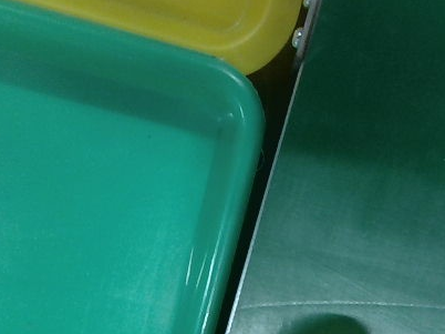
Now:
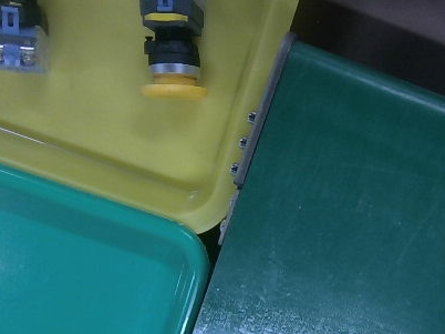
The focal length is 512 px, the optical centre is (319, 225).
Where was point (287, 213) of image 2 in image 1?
[396, 3]
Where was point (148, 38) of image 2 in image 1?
out of view
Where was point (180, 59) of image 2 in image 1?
out of view
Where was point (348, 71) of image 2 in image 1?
out of view
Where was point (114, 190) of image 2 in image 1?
[118, 17]
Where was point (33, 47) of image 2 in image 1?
out of view
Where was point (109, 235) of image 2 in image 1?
[111, 97]
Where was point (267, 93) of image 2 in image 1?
out of view
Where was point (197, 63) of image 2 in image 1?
out of view
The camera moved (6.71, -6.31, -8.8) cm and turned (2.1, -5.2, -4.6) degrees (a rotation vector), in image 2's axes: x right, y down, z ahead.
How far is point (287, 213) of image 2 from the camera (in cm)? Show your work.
In image 1: (396, 3)
Lens distortion: small
With the camera's turn undone = (396, 3) rotated by (-2.1, 5.2, 4.6) degrees = (460, 30)
Disparity in y = 30 − 213 = -183 px
Pixels from centre = 30 − 225 = -195 px
Depth = (focal length × move down − pixels from centre × move ahead) / disparity = (512 × (-6.31) − (-195) × (-8.8)) / (-183) = (-3230.72 − 1716) / (-183) = -4946.72 / (-183) = 27.0 cm
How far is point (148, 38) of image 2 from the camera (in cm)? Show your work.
In image 1: out of view, so can't triangulate
Estimated depth ≈ 29.5 cm
